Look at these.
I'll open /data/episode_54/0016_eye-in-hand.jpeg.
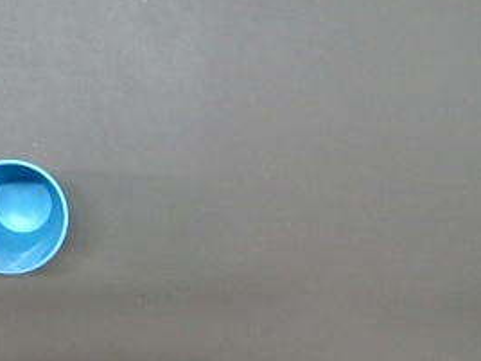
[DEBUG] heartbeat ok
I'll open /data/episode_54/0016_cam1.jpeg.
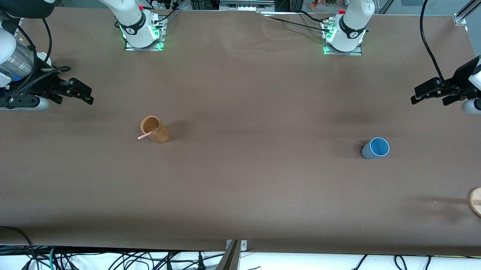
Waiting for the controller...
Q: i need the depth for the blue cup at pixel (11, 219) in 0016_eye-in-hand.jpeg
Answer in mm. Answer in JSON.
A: {"result_mm": 554}
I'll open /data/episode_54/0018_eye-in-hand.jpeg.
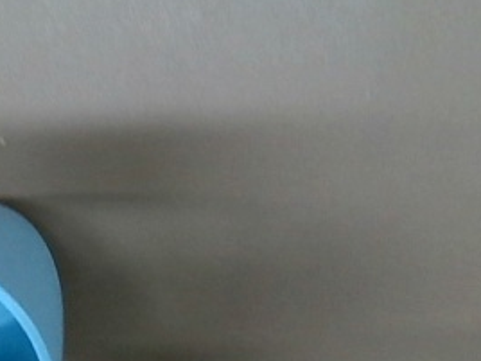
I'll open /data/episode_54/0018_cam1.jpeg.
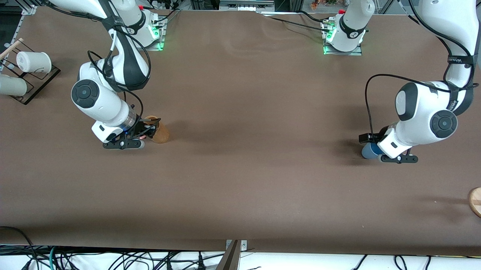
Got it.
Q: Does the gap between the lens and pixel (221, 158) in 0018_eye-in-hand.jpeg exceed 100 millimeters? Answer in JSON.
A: {"result": true}
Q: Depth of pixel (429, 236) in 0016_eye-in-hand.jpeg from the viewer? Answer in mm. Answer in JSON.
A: {"result_mm": 644}
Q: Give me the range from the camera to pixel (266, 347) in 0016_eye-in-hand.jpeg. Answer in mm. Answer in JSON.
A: {"result_mm": 620}
